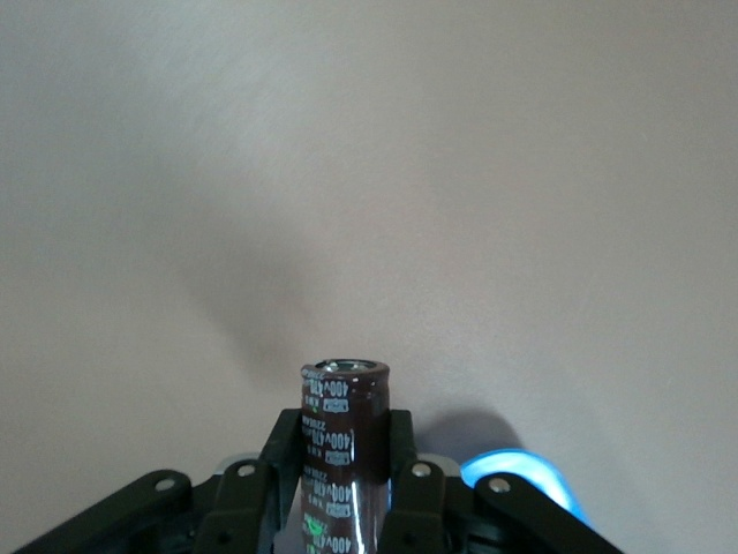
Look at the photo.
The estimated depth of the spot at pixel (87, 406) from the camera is 0.233 m.
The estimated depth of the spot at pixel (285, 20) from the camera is 0.230 m.
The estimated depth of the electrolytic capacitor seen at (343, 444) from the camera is 0.138 m.
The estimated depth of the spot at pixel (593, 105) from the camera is 0.251 m.
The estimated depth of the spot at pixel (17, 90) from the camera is 0.219 m.
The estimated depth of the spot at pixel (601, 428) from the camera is 0.266 m.
